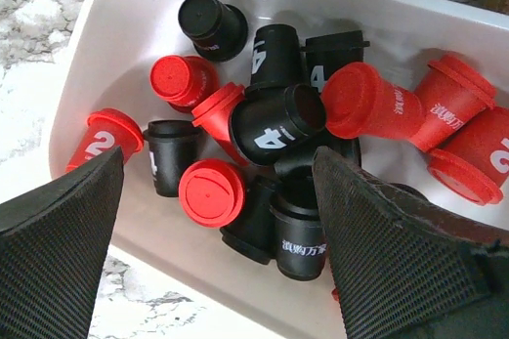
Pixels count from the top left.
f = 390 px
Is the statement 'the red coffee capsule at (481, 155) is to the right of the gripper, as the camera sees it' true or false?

true

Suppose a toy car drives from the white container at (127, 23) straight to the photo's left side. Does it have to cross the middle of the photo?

no

